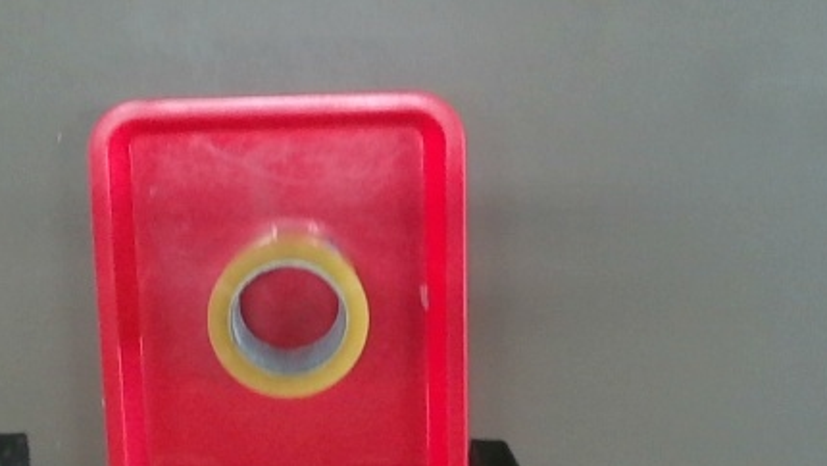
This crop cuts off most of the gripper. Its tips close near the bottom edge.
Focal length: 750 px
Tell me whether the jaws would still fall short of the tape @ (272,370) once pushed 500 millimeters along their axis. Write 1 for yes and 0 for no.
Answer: 0
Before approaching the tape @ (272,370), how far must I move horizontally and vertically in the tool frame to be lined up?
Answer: 9 millimeters to the left, then 112 millimeters down
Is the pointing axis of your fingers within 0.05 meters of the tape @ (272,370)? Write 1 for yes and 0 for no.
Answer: 0
